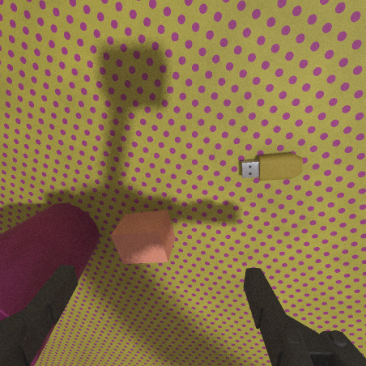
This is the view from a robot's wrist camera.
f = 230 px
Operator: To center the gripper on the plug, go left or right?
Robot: Right.
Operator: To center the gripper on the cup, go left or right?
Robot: Left.
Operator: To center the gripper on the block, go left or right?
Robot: Left.
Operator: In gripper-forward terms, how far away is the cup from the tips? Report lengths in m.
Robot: 0.020 meters.
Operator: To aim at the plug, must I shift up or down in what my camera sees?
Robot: Up.
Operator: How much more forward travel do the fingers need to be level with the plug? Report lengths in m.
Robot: 0.068 meters.
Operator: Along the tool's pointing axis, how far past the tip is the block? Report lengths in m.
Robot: 0.066 meters.
